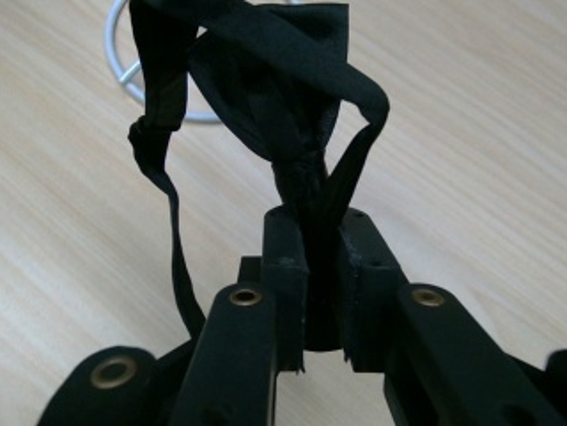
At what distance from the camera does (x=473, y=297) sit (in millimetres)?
221

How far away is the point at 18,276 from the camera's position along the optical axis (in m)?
0.201

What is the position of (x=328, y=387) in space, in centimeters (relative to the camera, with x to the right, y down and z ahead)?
(2.3, 9.0, 19.8)

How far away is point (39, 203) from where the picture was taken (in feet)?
0.703

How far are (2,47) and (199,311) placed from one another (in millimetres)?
213

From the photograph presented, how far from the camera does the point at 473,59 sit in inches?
11.00

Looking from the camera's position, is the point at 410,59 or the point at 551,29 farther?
the point at 551,29

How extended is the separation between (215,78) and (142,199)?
145mm

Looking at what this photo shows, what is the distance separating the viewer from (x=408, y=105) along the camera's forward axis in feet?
0.853

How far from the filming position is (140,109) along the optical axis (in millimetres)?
239

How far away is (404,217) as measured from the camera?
0.233 metres

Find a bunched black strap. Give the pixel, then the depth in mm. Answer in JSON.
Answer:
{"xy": [259, 80], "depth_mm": 90}

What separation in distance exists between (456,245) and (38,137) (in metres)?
0.258

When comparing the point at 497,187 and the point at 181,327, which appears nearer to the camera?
the point at 181,327

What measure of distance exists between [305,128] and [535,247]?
0.690 ft

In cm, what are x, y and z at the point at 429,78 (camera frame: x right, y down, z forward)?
(10.2, -9.4, 26.9)

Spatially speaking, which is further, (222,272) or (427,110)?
(427,110)

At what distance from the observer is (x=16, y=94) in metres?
0.234
